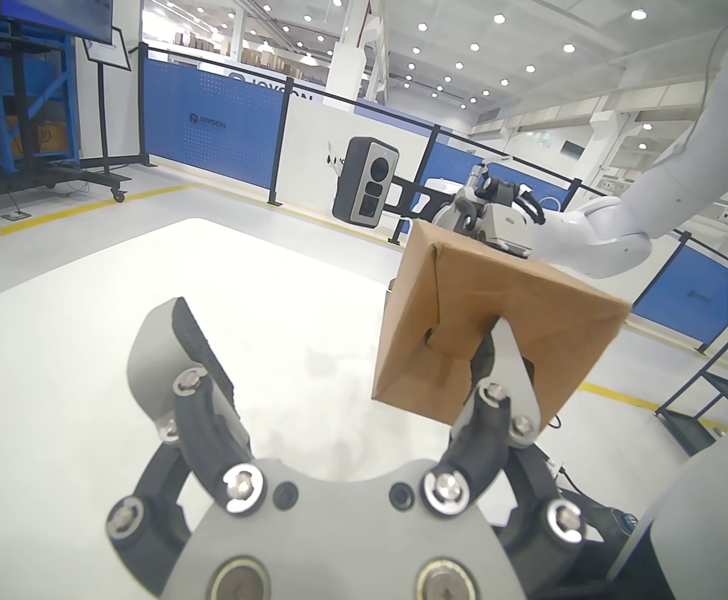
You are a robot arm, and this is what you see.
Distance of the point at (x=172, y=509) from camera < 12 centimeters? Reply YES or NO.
YES
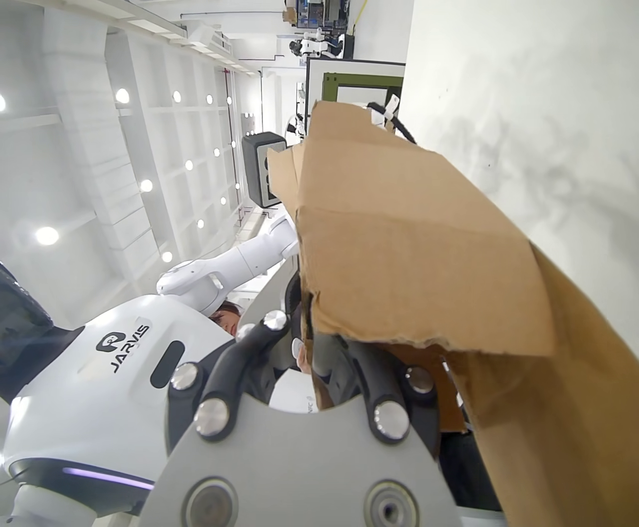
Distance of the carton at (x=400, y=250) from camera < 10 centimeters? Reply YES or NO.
YES
